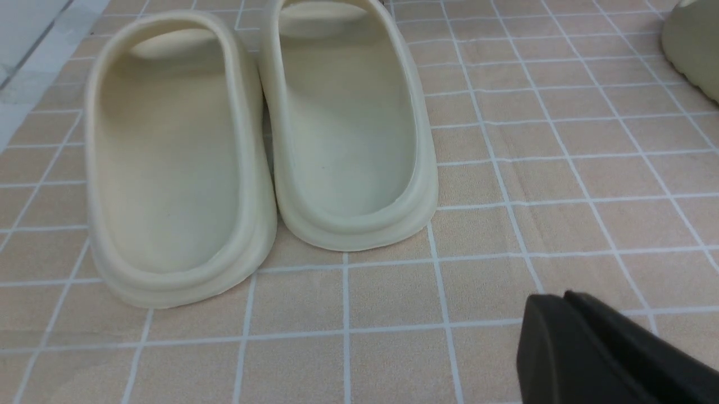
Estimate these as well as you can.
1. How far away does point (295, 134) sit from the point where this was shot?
It's 310 mm away.
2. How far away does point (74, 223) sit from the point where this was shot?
It's 300 mm away.
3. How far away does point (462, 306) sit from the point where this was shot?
It's 249 mm away.
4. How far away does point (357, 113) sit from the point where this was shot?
It's 336 mm away.
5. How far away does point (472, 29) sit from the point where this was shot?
It's 450 mm away.
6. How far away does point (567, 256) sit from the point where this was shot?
It's 269 mm away.
